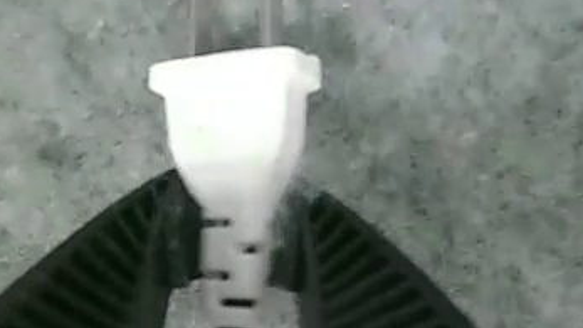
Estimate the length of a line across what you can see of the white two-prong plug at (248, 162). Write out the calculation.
Actual size ≈ 3.8 cm
Edge pixels: (231, 50), (267, 285)
Apparent size = √((267 - 231)² + (285 - 50)²) = 238 px
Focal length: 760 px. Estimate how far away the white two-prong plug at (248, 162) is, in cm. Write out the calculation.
Distance = focal length · actual size / apparent size = 760 · 3.8 / 238 = 12.1 cm
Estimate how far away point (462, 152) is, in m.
0.141
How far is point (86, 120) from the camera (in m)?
0.129
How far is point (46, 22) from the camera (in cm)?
12.4
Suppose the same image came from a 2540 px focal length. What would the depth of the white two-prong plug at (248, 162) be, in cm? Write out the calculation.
Distance = focal length · actual size / apparent size = 2540 · 3.8 / 238 = 40.6 cm
